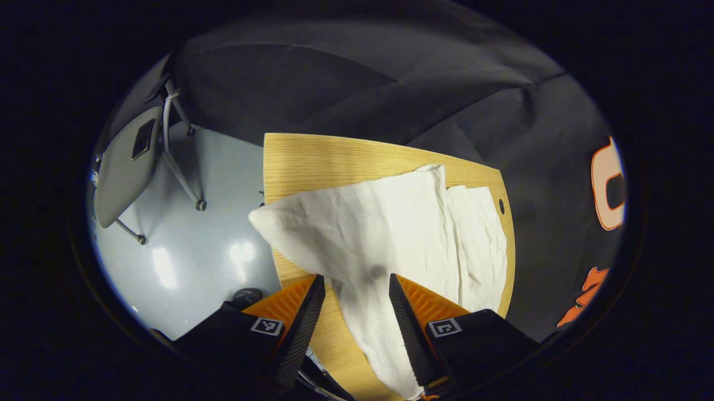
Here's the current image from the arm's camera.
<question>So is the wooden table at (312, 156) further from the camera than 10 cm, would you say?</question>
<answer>yes</answer>
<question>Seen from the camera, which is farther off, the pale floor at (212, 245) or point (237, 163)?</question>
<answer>point (237, 163)</answer>
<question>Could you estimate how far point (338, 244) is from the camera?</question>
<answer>roughly 15.2 cm</answer>
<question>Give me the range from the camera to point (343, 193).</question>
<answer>roughly 16.7 cm</answer>
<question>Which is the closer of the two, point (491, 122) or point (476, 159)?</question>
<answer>point (491, 122)</answer>
